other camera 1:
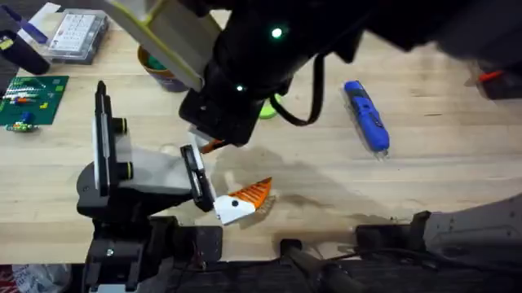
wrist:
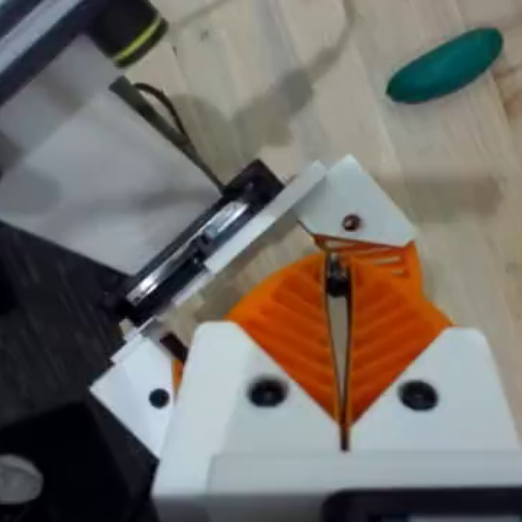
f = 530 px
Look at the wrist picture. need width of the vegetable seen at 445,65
about 4 cm
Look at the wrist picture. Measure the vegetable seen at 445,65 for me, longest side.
about 9 cm
